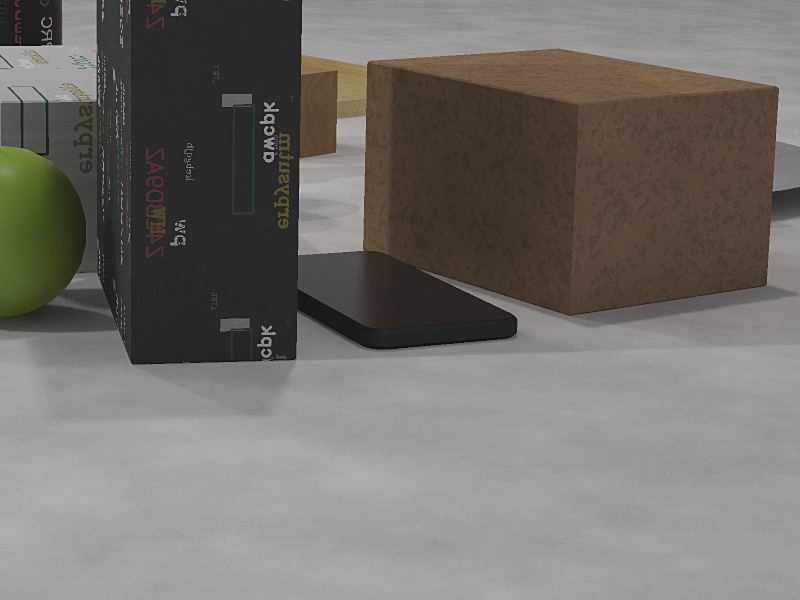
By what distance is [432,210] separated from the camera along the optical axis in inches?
40.34

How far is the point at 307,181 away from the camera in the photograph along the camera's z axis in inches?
49.17

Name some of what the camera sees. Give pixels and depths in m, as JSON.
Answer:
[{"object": "phone", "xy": [393, 303], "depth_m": 0.934}]

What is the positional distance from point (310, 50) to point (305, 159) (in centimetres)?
51.5

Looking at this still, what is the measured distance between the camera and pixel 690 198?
0.983m

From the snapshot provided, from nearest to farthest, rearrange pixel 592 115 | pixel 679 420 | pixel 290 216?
pixel 679 420
pixel 290 216
pixel 592 115

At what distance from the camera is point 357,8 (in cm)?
214.3

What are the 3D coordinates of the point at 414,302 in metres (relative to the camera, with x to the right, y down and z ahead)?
(0.006, 0.001, 0.937)

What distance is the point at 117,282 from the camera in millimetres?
909

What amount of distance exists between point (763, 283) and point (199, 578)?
44.7 cm

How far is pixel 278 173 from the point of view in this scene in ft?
2.807

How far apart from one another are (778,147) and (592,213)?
39.1cm

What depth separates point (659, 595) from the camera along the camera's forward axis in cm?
63.4

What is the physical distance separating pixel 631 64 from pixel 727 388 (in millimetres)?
256

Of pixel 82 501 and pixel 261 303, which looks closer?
pixel 82 501

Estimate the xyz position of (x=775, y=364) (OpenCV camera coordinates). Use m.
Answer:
(0.144, 0.025, 0.887)

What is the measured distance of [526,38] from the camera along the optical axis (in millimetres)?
1940

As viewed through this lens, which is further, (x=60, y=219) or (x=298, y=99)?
(x=60, y=219)
